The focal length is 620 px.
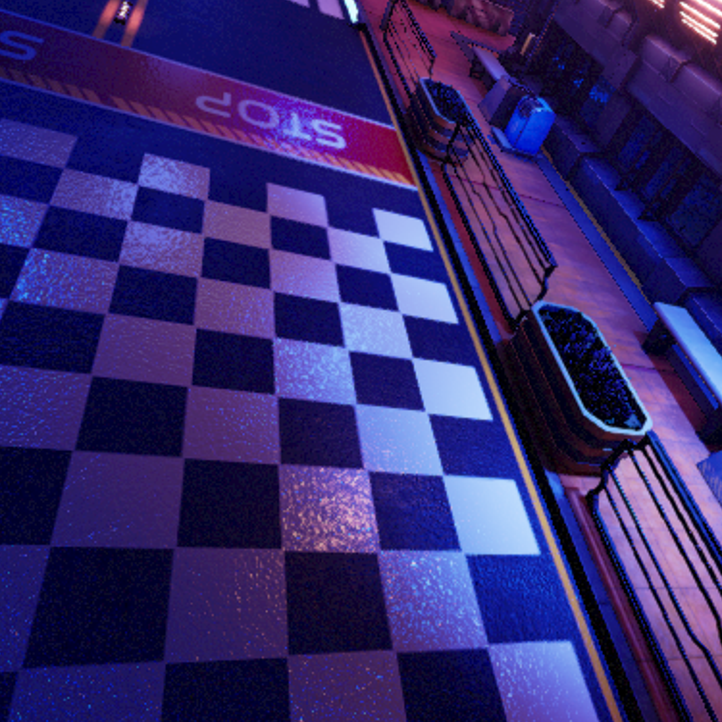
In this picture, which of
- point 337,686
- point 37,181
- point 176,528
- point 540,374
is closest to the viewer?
point 337,686

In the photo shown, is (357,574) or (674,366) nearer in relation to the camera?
(357,574)

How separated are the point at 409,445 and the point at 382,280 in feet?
10.1

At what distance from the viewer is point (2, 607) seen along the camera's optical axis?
4.67 metres

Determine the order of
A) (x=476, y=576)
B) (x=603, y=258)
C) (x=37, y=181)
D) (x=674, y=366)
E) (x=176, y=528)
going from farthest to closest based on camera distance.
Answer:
(x=603, y=258) > (x=674, y=366) > (x=37, y=181) > (x=476, y=576) > (x=176, y=528)

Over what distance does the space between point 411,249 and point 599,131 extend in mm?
7266

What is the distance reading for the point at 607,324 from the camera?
10030 millimetres

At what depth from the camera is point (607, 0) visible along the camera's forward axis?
45.5 feet

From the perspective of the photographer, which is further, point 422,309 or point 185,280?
point 422,309

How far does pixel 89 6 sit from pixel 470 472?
39.5 ft

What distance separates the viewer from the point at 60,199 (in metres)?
8.07

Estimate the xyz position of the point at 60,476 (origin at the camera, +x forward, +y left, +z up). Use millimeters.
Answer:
(5486, 2511, -968)

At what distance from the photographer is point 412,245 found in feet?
33.3

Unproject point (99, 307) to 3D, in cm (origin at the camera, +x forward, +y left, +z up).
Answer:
(698, 282, 60)

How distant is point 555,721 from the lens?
5.25m

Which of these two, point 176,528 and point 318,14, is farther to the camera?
point 318,14

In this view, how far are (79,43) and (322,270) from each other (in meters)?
6.72

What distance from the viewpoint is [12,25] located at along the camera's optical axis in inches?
430

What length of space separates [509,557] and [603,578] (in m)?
1.00

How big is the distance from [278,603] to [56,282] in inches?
169

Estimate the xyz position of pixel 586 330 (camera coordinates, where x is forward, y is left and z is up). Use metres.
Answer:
(8.05, -3.06, 0.42)

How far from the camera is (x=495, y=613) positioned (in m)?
5.81

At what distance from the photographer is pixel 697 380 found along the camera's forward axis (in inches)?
380
